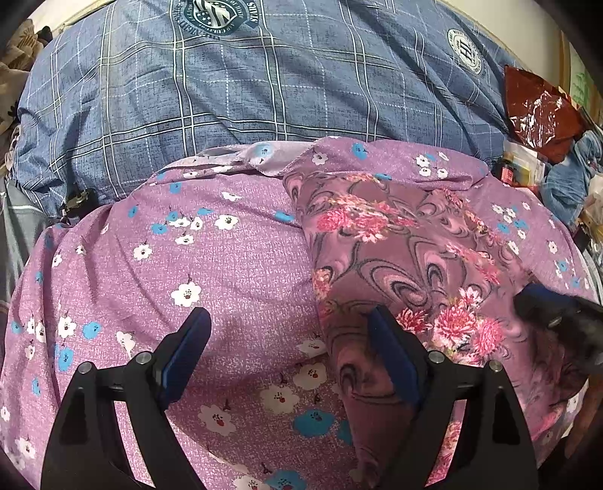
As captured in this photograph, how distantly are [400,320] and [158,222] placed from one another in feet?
0.819

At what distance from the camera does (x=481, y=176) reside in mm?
302

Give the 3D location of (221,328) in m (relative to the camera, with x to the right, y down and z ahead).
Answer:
(-0.045, 0.054, 0.141)

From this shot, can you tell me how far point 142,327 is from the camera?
132 mm

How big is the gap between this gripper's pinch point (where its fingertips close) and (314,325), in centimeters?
2.7

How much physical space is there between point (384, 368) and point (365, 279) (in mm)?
48

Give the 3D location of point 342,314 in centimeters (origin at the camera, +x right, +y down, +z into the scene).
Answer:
(2.7, 3.5, 11.4)

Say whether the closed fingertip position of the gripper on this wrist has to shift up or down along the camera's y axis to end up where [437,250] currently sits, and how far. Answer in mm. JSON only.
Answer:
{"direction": "up", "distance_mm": 32}

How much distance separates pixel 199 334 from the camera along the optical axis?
0.309ft

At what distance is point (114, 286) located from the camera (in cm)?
16.3

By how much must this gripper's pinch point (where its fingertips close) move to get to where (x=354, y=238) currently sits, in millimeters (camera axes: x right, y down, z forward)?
(38, -39, 4)

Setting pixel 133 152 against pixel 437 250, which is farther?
pixel 133 152

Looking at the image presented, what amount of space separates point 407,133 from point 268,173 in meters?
0.255

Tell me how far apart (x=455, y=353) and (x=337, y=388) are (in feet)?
0.228

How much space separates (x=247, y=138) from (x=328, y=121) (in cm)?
12.3

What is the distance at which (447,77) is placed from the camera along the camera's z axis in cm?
27.4

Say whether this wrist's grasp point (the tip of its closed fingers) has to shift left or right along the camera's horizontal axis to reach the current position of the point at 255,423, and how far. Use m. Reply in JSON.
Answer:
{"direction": "left", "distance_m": 0.019}

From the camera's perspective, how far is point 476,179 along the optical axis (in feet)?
0.957

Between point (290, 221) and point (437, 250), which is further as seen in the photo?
point (290, 221)

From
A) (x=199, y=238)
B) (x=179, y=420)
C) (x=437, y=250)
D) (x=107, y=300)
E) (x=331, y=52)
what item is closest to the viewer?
(x=179, y=420)

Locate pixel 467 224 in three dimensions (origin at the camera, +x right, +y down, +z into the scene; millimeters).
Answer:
(168, -21, 171)

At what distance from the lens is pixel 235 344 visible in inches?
5.24

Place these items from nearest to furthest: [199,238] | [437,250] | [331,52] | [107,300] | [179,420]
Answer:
[179,420] → [437,250] → [107,300] → [199,238] → [331,52]

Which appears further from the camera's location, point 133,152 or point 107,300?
point 133,152

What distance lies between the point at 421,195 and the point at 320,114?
0.670 ft

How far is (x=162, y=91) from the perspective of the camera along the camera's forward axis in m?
0.241

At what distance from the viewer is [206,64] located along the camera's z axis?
0.240 metres
